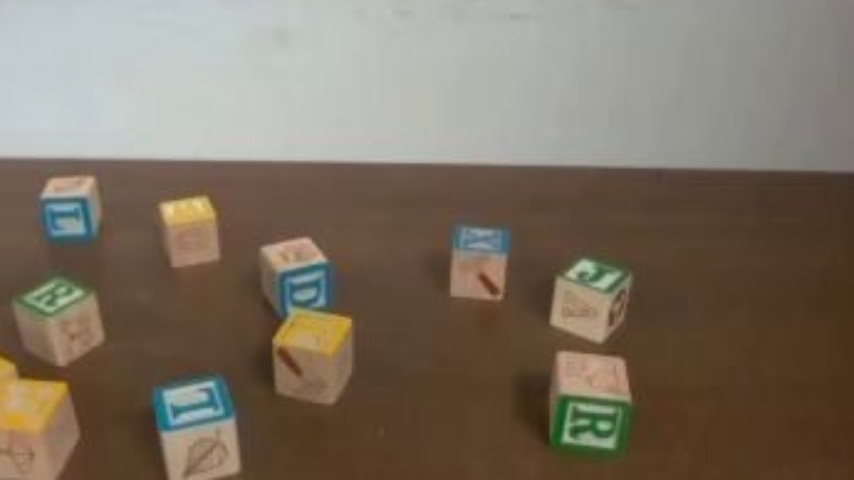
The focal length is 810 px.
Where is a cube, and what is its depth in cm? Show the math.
Position in the image: (194, 409)
Edge pixels: (189, 383), (207, 478)
Span in the image = √((207 - 189)² + (478 - 383)²) = 97 px
Physical span ≈ 4.0 cm
Distance = focal length · physical span / span in the image = 810 · 4.0 / 97 = 33.4 cm
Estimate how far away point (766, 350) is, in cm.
41.2
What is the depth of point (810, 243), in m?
0.51
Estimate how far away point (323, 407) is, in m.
0.38
